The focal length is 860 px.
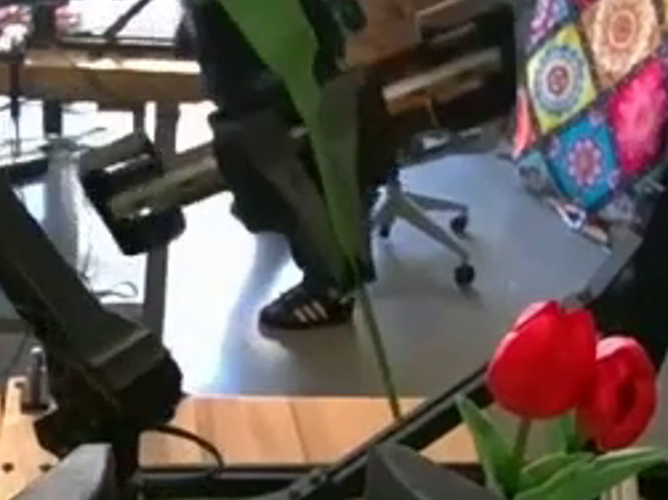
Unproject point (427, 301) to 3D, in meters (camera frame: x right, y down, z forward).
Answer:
(0.281, 0.170, 2.848)

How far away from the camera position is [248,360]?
2.405m

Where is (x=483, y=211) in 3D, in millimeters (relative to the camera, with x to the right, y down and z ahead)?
(559, -142, 3584)

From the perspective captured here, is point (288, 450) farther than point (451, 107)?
Yes

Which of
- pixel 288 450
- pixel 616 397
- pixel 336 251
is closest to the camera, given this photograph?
pixel 616 397

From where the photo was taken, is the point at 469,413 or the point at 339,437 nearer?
the point at 469,413

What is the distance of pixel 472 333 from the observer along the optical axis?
271.8 centimetres

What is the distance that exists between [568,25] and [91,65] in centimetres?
227.6

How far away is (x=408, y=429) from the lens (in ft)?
2.049

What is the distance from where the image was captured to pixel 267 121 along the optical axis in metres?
0.361

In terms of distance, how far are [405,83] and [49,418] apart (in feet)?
1.274

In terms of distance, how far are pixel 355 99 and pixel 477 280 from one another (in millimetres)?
2729

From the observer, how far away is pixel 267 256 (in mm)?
2992

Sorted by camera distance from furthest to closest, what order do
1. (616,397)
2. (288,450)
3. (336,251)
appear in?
(288,450) > (336,251) > (616,397)

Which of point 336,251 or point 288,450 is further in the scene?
point 288,450

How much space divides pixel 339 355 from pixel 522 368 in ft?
7.189

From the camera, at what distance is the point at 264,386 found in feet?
7.590

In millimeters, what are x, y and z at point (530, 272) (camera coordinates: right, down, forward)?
(656, 87, 3161)

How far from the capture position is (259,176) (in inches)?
14.43

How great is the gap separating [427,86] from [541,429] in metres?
0.148

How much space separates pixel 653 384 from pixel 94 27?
5.527 feet

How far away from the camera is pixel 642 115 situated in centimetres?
319.0

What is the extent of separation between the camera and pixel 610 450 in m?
0.352
